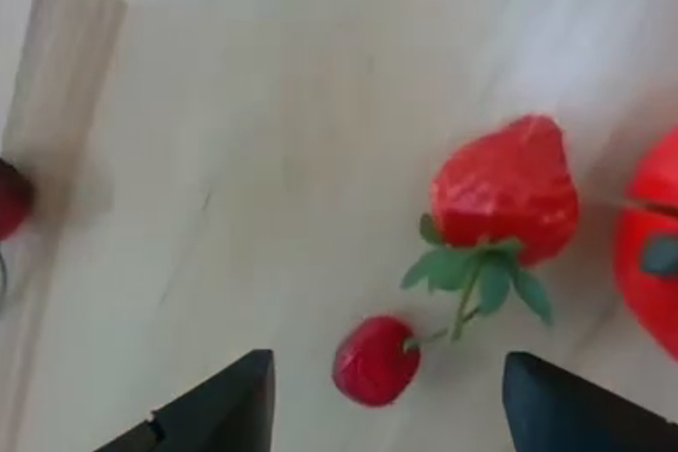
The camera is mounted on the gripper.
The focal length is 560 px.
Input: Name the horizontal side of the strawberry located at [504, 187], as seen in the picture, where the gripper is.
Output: Left
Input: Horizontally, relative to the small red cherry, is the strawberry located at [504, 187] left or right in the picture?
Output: Right
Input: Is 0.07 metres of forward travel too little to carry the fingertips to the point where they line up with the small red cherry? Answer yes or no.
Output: No
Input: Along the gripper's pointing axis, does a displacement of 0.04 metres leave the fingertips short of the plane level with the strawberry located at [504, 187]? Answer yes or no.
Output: No
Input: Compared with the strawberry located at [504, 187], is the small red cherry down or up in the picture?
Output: Down
